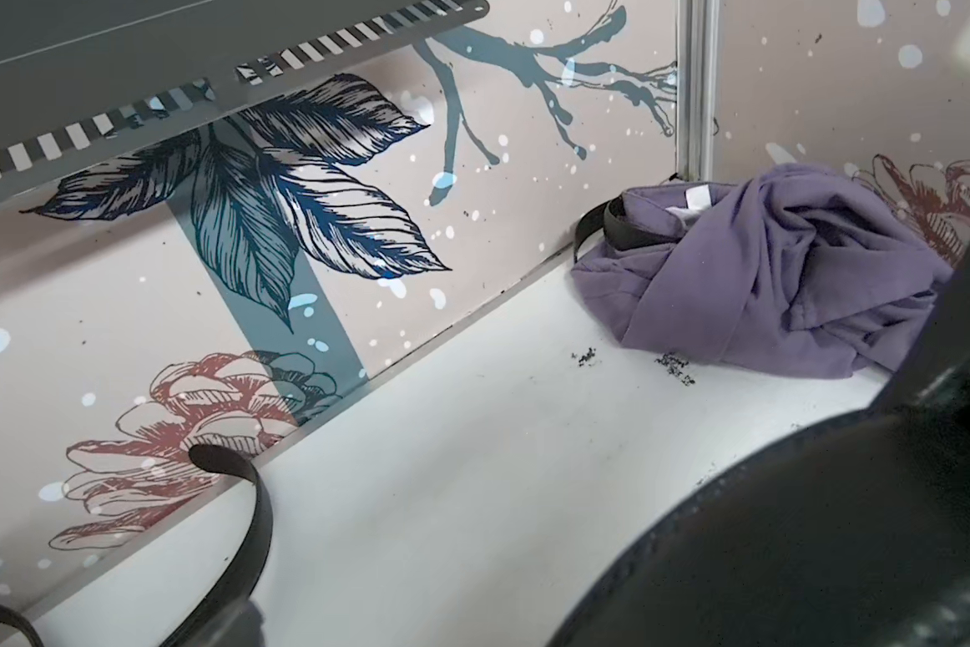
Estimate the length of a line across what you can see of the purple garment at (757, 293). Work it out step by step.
Physical size ≈ 20.6 cm
Edges: (745, 366), (779, 166)
Apparent size = sqrt((779 - 745)^2 + (366 - 166)^2) = 203 px
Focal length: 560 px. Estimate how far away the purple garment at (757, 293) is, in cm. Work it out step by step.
Depth = focal length * physical size / apparent size = 560 * 20.6 / 203 = 56.8 cm
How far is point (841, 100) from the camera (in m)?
0.67
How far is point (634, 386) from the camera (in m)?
0.56
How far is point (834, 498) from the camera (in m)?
0.08
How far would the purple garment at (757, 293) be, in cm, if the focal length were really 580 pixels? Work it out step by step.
Depth = focal length * physical size / apparent size = 580 * 20.6 / 203 = 58.9 cm
